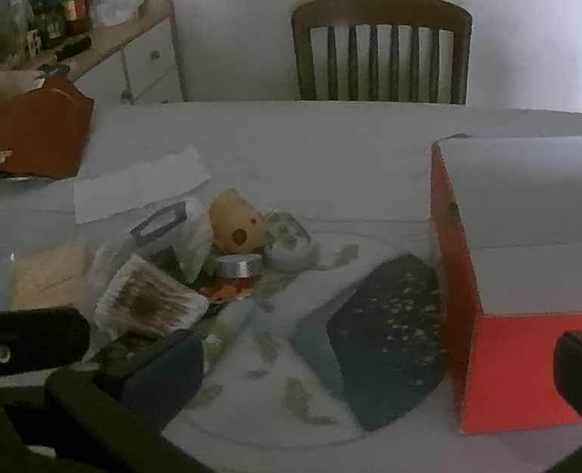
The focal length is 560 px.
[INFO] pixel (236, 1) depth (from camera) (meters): 1.41
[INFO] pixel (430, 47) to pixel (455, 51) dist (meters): 0.07
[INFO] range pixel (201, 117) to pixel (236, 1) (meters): 0.74
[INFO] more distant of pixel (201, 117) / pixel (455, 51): pixel (455, 51)
